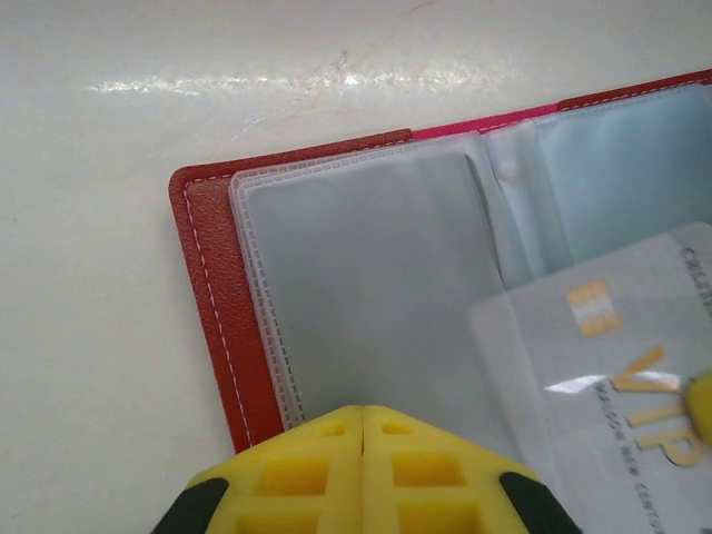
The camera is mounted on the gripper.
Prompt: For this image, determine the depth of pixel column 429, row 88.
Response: 11.5cm

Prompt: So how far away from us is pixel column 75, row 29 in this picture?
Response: 10.4cm

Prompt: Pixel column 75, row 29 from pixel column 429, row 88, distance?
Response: 8.8cm

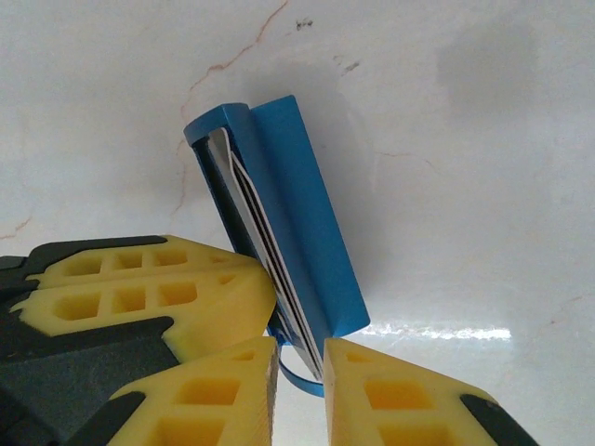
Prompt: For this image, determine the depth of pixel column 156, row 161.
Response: 18.5cm

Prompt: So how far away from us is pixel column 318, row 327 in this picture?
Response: 12.8cm

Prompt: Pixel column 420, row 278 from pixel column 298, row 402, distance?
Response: 10.8cm

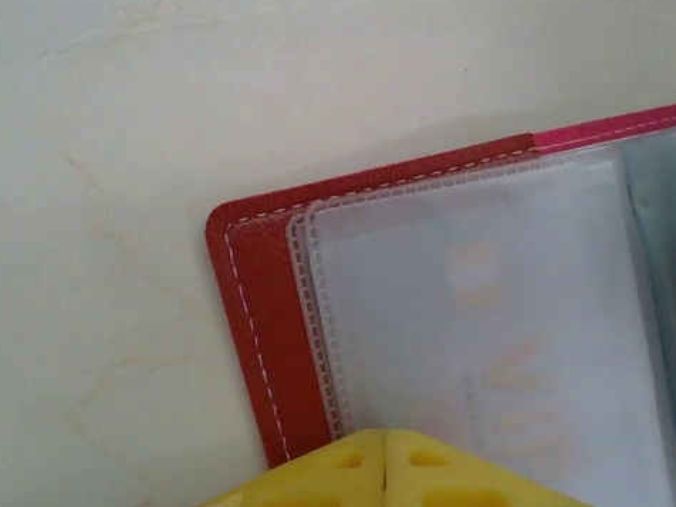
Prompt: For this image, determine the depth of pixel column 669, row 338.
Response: 11.3cm

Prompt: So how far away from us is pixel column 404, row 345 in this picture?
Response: 9.9cm

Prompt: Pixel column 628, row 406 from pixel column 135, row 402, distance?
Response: 9.5cm

